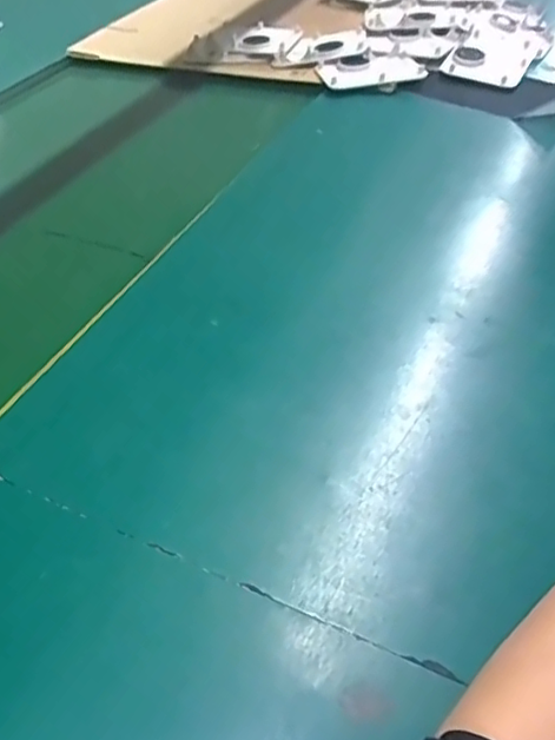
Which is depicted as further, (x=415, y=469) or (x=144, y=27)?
(x=144, y=27)

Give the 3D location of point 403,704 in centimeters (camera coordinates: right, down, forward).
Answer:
(6.3, 16.7, 32.1)

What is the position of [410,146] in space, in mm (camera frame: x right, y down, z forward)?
(144, -243, 788)

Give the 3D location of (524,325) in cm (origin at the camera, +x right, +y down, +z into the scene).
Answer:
(19.2, -3.1, 55.2)

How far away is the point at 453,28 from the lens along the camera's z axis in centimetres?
98.2

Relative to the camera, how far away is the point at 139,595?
1.198 feet

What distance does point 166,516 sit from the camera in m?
0.394

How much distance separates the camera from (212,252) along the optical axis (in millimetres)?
600

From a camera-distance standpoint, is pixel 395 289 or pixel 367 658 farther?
pixel 395 289

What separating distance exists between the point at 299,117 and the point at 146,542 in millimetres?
598

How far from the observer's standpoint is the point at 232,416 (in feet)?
1.508

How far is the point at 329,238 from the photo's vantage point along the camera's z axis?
0.656 meters

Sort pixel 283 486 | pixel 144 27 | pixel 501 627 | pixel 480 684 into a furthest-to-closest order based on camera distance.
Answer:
pixel 144 27 > pixel 283 486 > pixel 501 627 > pixel 480 684

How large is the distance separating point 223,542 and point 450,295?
1.016 feet

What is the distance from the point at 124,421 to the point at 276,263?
0.227 m

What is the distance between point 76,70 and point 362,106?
1.424 feet

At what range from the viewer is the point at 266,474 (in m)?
0.426

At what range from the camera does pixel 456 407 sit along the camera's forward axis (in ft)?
1.576

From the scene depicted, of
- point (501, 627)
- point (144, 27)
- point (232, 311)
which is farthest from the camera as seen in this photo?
point (144, 27)

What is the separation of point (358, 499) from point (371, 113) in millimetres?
572

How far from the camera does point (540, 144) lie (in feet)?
2.642

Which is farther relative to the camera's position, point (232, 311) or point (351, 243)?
point (351, 243)

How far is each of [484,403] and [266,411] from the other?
15.4 cm
